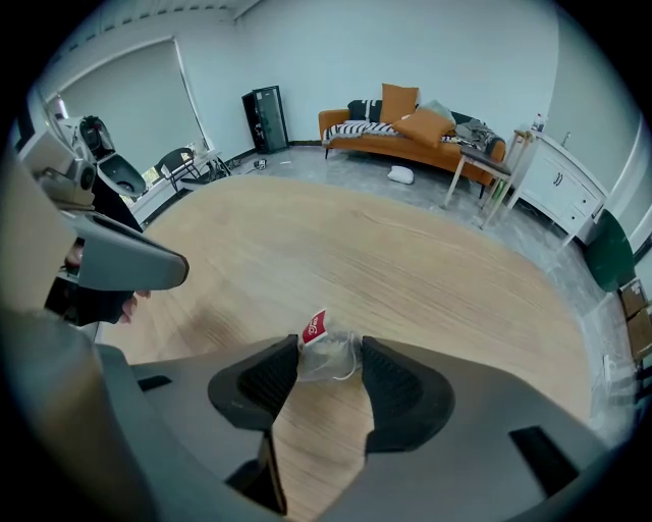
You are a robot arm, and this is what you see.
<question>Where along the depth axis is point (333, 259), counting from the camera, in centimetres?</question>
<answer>Roughly 15.4 centimetres from the viewpoint.</answer>
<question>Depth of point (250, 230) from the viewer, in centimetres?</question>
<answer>19.7 centimetres.</answer>
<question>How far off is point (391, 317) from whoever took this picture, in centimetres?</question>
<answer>11.4 centimetres or so.</answer>
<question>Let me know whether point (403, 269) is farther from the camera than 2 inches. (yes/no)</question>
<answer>Yes</answer>
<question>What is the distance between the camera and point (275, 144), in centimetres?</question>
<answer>Point (275, 144) sits about 202.3 centimetres away.</answer>
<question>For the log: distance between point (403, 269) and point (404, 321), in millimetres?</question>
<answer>Somewhere around 51 millimetres.</answer>
